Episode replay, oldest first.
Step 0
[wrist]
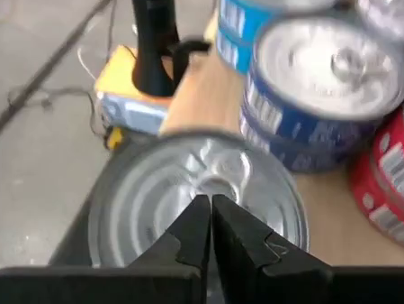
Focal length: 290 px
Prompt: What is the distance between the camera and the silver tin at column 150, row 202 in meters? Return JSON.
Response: {"value_m": 0.121}

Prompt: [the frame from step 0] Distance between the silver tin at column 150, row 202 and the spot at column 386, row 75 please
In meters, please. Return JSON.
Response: {"value_m": 0.145}

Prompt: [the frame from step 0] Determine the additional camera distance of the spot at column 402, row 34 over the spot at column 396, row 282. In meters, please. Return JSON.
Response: {"value_m": 0.151}

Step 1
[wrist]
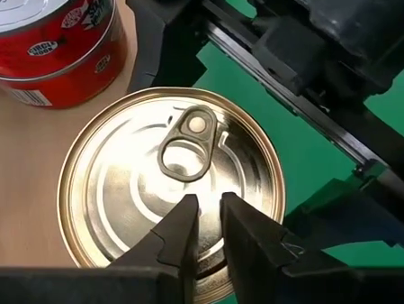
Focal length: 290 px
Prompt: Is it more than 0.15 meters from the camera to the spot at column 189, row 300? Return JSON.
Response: {"value": false}

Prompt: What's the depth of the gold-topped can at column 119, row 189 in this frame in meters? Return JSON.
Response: {"value_m": 0.106}

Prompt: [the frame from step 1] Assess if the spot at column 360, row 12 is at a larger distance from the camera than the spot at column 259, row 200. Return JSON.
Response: {"value": false}

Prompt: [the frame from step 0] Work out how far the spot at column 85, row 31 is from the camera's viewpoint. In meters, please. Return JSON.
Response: {"value_m": 1.735}

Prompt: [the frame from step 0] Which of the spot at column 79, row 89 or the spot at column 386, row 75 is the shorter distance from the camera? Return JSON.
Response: {"value": "spot at column 386, row 75"}

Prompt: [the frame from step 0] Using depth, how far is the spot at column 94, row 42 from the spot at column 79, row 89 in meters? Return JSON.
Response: {"value_m": 0.380}

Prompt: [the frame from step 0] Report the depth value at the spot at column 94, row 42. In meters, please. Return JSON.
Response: {"value_m": 1.684}

